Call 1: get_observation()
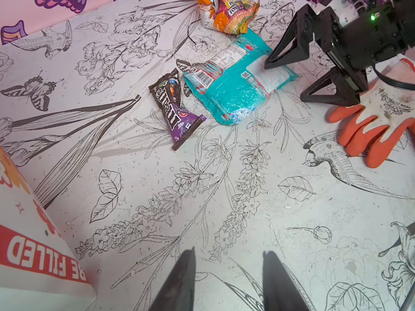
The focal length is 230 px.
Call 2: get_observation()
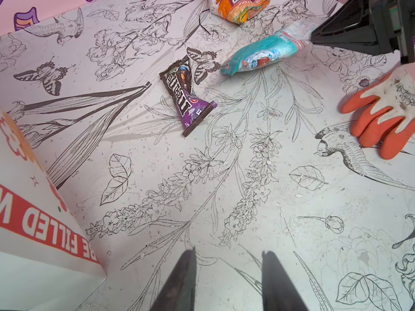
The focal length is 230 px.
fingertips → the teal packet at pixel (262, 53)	277 mm.
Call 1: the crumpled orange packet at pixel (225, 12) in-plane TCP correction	Left 7 mm, up 82 mm.
